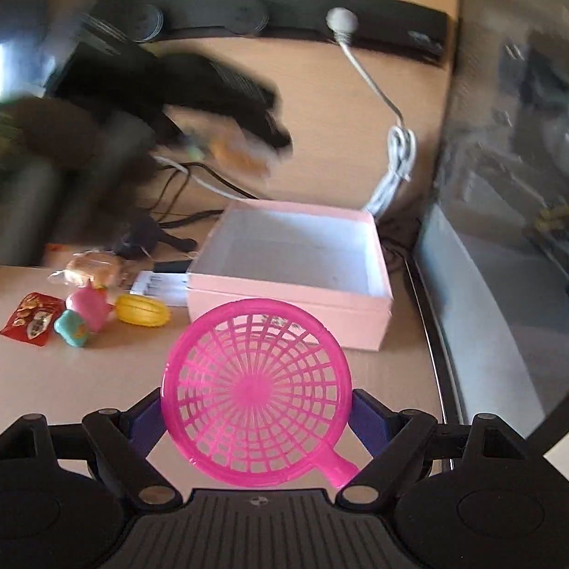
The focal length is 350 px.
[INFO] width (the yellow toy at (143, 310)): 32 millimeters
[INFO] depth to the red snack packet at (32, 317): 334 millimeters
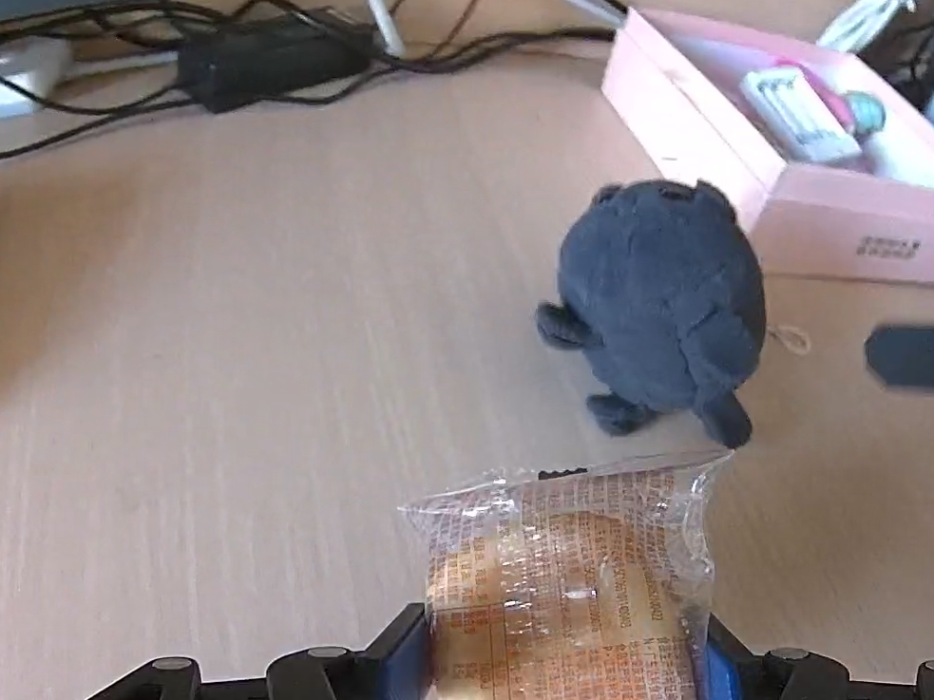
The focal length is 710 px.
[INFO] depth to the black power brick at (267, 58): 314 millimeters
